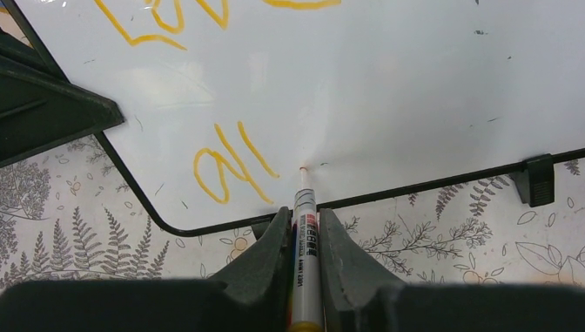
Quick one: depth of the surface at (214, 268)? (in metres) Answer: ~0.264 m.
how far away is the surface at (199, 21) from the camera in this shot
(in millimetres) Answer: ~175 mm.
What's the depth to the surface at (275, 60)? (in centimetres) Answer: ~18.2 cm.
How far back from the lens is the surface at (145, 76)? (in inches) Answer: ~7.6 in.
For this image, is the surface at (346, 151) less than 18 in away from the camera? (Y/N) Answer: Y.
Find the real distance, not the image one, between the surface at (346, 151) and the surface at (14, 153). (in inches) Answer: ~7.1 in.
